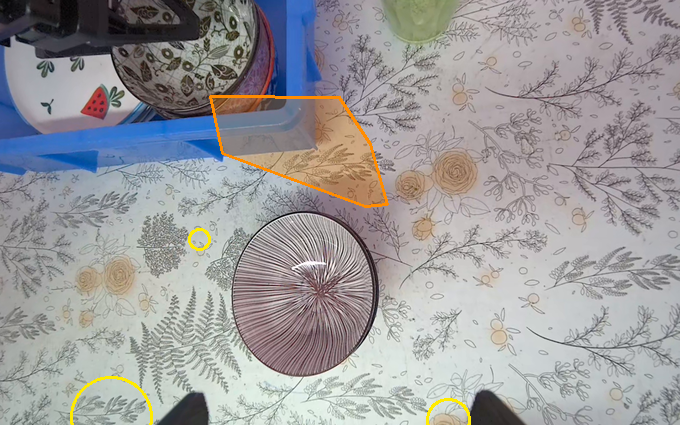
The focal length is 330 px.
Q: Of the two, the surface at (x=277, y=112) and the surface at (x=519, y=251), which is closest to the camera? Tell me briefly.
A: The surface at (x=277, y=112).
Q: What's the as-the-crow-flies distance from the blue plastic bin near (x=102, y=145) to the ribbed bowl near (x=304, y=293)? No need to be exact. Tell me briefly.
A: Approximately 20 centimetres.
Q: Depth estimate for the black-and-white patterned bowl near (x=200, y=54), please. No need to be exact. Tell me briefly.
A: I'd say 31 centimetres.
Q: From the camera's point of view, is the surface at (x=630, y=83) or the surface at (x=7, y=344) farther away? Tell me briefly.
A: The surface at (x=7, y=344) is farther.
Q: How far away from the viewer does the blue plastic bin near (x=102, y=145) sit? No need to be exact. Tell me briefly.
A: Looks like 27 centimetres.
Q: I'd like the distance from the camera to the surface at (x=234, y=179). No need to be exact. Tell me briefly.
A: It's roughly 35 centimetres from the lens.
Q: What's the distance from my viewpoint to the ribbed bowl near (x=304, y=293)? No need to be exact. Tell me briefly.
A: Depth: 29 centimetres.
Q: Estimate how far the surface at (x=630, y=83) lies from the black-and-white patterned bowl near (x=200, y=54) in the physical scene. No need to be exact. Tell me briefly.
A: Roughly 38 centimetres in a straight line.
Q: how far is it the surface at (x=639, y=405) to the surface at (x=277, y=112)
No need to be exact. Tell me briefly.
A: The distance is about 35 centimetres.
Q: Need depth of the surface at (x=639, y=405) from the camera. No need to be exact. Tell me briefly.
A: Approximately 26 centimetres.
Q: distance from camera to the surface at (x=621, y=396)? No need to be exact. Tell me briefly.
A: Its depth is about 26 centimetres.
